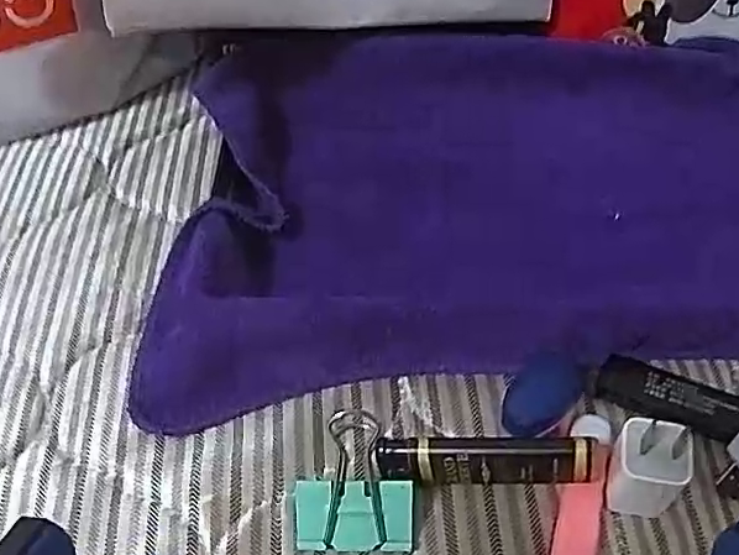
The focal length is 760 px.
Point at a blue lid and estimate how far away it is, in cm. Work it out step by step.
Pixel: (544, 391)
Edge pixels: (504, 430), (571, 362)
Size in pixels = sqrt((571 - 504)^2 + (430 - 362)^2) = 95 px
Actual size: about 3.6 cm
Depth = focal length * actual size / size in pixels = 760 * 3.6 / 95 = 28.8 cm
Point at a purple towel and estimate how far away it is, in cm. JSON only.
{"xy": [507, 205], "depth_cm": 37.3}
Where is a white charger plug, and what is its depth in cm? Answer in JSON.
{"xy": [651, 467], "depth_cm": 25.4}
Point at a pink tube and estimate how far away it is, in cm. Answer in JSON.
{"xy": [575, 545], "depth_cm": 25.2}
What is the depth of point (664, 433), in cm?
26.0
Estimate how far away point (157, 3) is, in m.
0.313
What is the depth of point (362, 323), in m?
0.289
